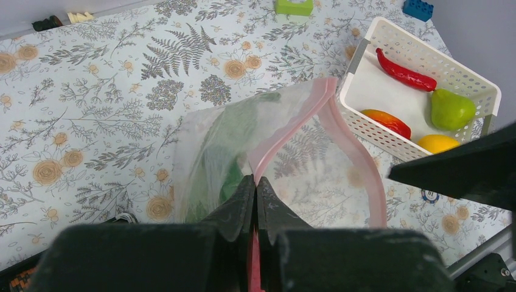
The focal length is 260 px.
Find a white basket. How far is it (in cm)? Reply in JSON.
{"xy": [371, 90], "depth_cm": 54.8}
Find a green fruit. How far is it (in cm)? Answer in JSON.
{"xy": [454, 109], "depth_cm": 50.8}
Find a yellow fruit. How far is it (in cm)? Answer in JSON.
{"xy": [437, 143], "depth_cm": 48.7}
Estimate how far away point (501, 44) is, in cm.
55.3
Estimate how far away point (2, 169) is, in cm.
40.0
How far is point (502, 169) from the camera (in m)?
0.161
